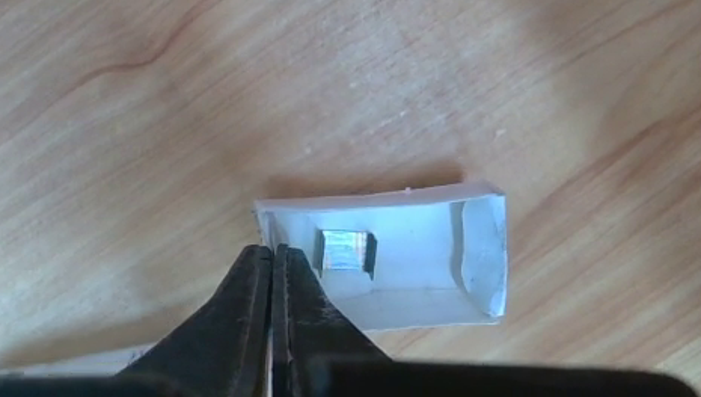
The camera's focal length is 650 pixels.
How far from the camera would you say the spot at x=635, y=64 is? 16.3 cm
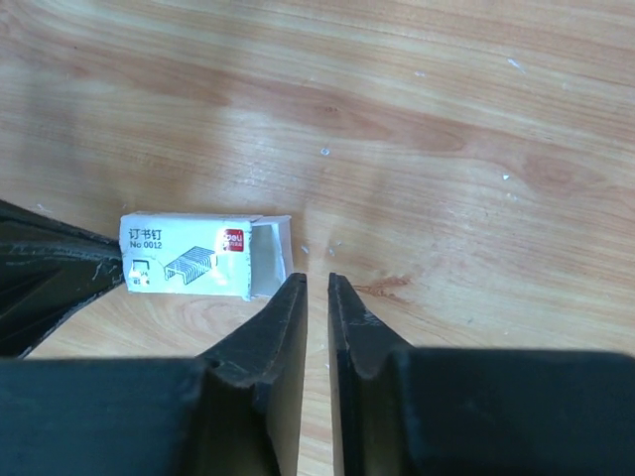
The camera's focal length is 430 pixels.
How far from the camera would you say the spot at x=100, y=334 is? 19.6 cm
